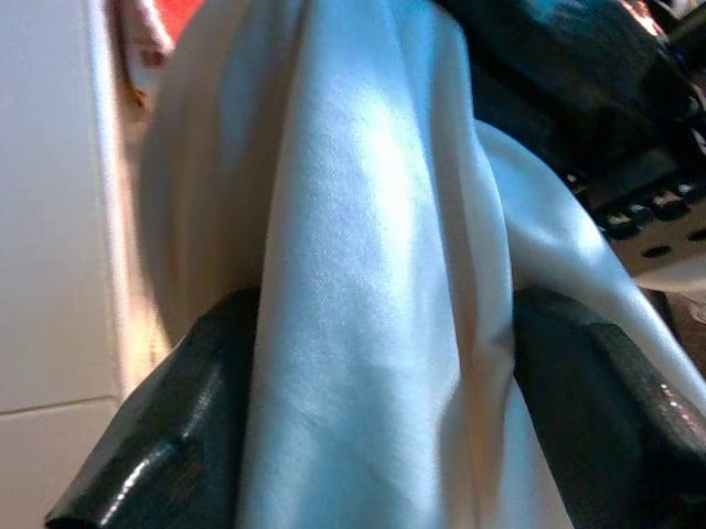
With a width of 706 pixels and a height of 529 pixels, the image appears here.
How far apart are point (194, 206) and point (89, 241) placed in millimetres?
237

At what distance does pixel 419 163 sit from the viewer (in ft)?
0.26

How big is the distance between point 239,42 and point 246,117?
13mm

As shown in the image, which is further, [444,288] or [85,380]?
[85,380]

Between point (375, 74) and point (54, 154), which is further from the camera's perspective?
point (54, 154)

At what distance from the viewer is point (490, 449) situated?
0.09 metres

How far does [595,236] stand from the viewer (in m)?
0.09

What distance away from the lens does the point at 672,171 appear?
10.2cm

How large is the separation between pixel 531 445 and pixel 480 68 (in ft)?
0.25

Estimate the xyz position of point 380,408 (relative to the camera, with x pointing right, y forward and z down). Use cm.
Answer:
(0.3, 6.6, 2.1)

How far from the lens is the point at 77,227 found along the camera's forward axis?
0.28m

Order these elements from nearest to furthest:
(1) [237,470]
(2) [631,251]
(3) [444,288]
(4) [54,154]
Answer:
(1) [237,470] → (3) [444,288] → (2) [631,251] → (4) [54,154]

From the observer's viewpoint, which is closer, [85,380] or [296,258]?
[296,258]

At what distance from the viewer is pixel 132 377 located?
31.5 centimetres

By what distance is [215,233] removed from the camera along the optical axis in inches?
3.48

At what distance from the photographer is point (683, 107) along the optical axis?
0.307 feet

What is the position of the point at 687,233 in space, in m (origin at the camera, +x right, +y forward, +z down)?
(0.085, 0.114, -0.009)

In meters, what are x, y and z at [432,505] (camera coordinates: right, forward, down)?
(0.012, 0.069, 0.037)

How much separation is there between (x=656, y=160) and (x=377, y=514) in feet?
0.32

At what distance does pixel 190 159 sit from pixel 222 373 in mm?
47

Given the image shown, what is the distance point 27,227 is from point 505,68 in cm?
29.0

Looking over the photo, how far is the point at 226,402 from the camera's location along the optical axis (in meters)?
0.06

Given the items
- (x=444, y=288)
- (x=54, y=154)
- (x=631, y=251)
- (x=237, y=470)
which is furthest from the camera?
(x=54, y=154)
